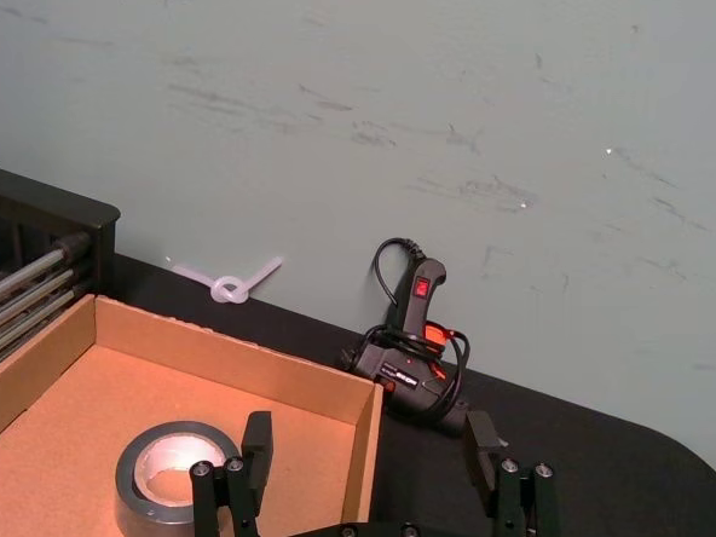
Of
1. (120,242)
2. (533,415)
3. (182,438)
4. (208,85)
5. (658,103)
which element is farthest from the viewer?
(120,242)

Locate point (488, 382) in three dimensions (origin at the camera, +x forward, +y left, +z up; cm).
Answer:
(39.8, -10.9, -9.6)

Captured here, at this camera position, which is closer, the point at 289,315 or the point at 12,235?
the point at 12,235

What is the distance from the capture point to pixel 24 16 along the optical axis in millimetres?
347

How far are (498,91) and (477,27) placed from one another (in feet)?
0.13

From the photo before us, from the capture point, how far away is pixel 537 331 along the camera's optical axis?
38.1cm

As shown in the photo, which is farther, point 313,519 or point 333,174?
point 333,174

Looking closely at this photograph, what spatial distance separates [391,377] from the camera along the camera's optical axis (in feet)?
1.06

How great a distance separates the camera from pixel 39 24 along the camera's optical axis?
1.140ft

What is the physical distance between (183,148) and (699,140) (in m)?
0.35

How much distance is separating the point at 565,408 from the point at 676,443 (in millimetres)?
96

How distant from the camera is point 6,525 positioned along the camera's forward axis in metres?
0.21

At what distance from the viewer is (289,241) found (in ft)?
1.26

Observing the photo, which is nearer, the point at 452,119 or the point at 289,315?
the point at 452,119

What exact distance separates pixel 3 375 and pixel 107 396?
0.200 feet

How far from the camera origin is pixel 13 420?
25.4 cm

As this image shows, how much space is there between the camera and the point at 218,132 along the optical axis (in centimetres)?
35.4

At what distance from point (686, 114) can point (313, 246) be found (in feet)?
0.86

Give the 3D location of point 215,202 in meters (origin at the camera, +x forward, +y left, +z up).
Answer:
(0.380, 0.113, 0.053)

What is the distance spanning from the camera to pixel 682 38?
10.97 inches

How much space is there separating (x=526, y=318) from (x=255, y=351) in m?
0.21

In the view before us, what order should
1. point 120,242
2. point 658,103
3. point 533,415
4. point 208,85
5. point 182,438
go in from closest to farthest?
1. point 182,438
2. point 658,103
3. point 208,85
4. point 533,415
5. point 120,242

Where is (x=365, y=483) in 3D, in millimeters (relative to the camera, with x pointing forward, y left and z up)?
(236, -4, -108)
